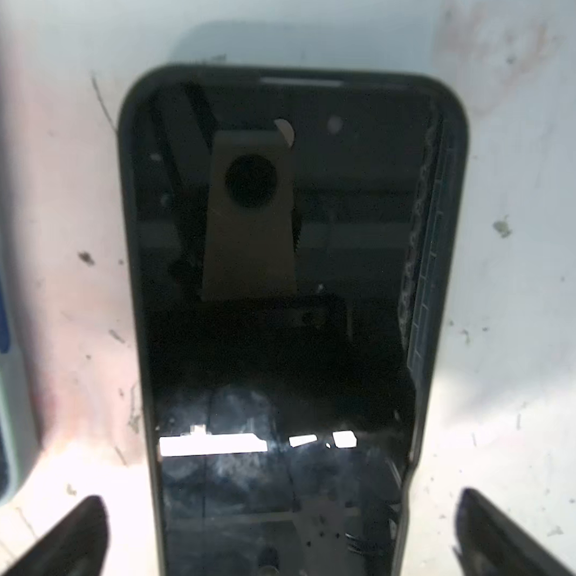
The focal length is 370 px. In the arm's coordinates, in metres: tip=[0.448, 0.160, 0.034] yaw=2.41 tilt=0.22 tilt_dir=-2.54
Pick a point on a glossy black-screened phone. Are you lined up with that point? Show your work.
Glossy black-screened phone: at (287, 329)
Where the gripper would land: (268, 477)
Offset right in the picture ≈ 0.005 m
Offset up in the picture ≈ 0.042 m
Picture right, in the arm's axes = (cos(yaw), sin(yaw)) = (cos(2.41), sin(2.41)) = (-0.744, 0.668)
Picture up, in the arm's axes = (-sin(yaw), cos(yaw)) = (-0.668, -0.744)
Move = offset right · picture right + offset up · picture up = 0.005 · (-0.744, 0.668) + 0.042 · (-0.668, -0.744) = (-0.032, -0.028) m
New position = tip + move = (0.448, 0.160) + (-0.032, -0.028) = (0.416, 0.132) m
Distance to move = √((-0.032)² + (-0.028)²) = 0.043 m
Lined up (within 0.02 m)? 0.043 ≥ 0.02, so no
